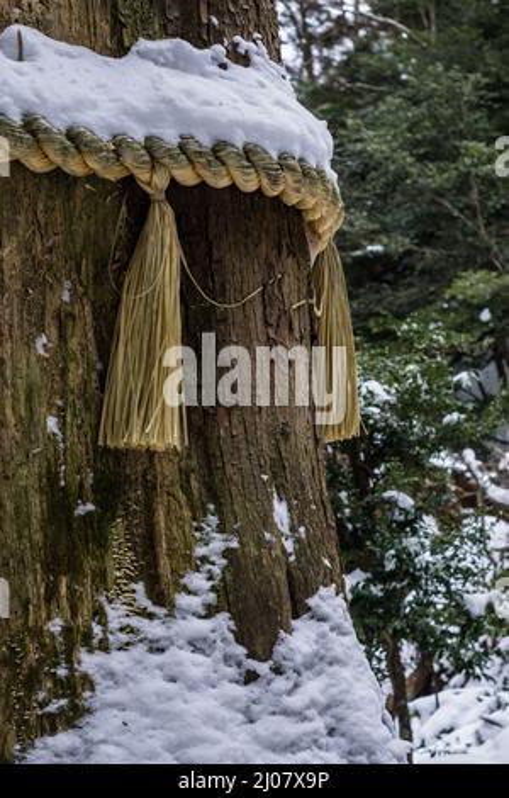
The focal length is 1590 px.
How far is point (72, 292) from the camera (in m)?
3.60
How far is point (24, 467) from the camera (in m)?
3.50
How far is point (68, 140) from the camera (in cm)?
353.8
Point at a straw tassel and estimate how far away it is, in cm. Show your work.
Location: (146, 343)
Endpoints: (136, 445), (160, 191)
Size in the image = √((160 - 136)² + (445 - 191)²) = 255 px
Physical size ≈ 58.0 cm
Distance = focal length · physical size / size in the image = 1590 · 58.0 / 255 = 361.6 cm
